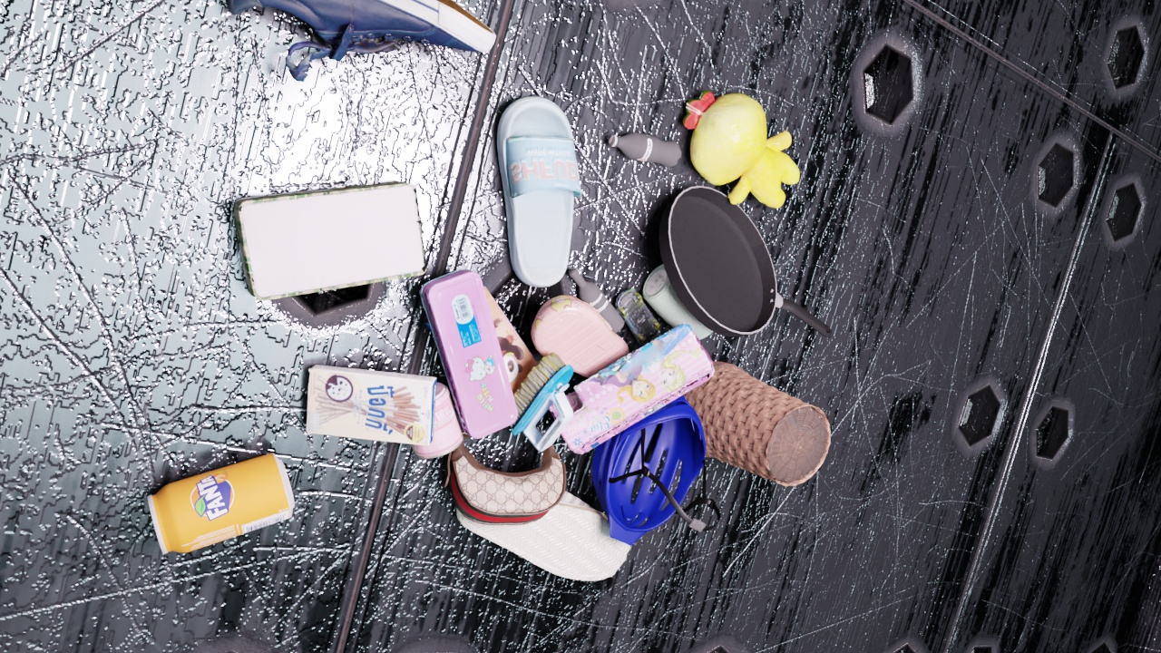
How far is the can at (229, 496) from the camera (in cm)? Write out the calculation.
Edges: (154, 525), (290, 483)
Actual span across the view ≈ 16.2 cm
Span in pixels = sqrt((290 - 154)^2 + (525 - 483)^2) = 142 px
Focal length ≈ 830 px
Distance from the camera = focal length * actual span / span in pixels = 830 * 16.2 / 142 = 94.7 cm
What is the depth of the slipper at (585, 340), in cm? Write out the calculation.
Edges: (543, 303), (603, 368)
Actual span across the view ≈ 12.0 cm
Span in pixels = sqrt((603 - 543)^2 + (368 - 303)^2) = 88 px
Distance from the camera = focal length * actual span / span in pixels = 830 * 12.0 / 88 = 113.2 cm
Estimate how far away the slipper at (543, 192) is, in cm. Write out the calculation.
Edges: (528, 96), (551, 286)
Actual span across the view ≈ 24.6 cm
Span in pixels = sqrt((551 - 528)^2 + (286 - 96)^2) = 191 px
Distance from the camera = focal length * actual span / span in pixels = 830 * 24.6 / 191 = 106.9 cm
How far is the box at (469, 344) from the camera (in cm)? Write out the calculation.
Edges: (447, 274), (496, 432)
Actual span across the view ≈ 20.7 cm
Span in pixels = sqrt((496 - 447)^2 + (432 - 274)^2) = 165 px
Distance from the camera = focal length * actual span / span in pixels = 830 * 20.7 / 165 = 104.1 cm
